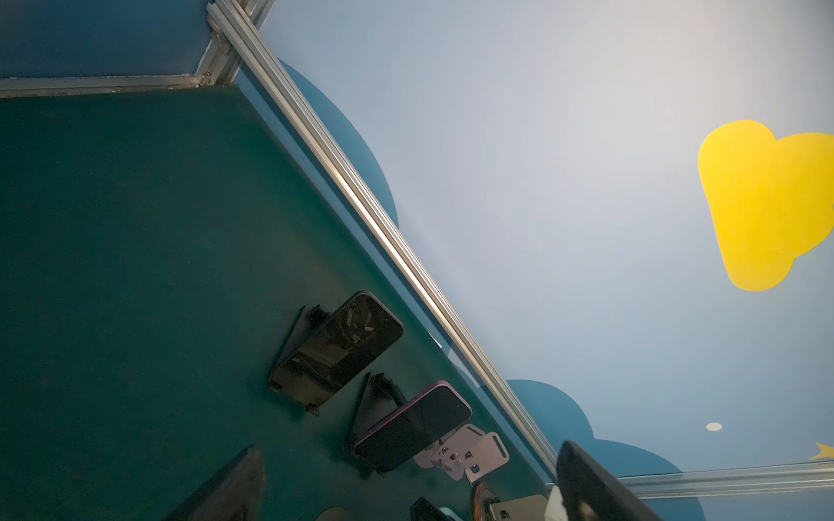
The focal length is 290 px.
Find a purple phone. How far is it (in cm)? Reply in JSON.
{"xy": [415, 426], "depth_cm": 35.5}
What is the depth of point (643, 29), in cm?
33.6
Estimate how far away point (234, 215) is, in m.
0.38
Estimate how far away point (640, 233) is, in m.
0.44
